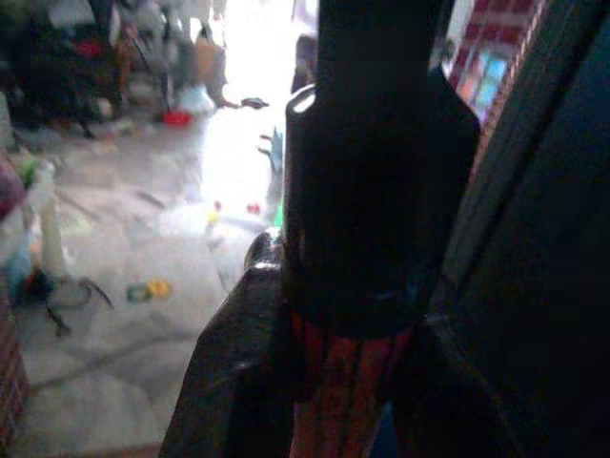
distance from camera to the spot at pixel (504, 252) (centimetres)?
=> Approximately 84.9 centimetres
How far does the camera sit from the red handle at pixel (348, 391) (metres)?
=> Approximately 0.071 metres
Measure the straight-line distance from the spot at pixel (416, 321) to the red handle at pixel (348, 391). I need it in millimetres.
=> Approximately 20 millimetres
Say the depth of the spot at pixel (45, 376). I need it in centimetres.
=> Approximately 97.2 centimetres
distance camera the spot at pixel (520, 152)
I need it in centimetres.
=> Approximately 76.1 centimetres
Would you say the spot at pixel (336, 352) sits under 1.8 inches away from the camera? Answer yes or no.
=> No
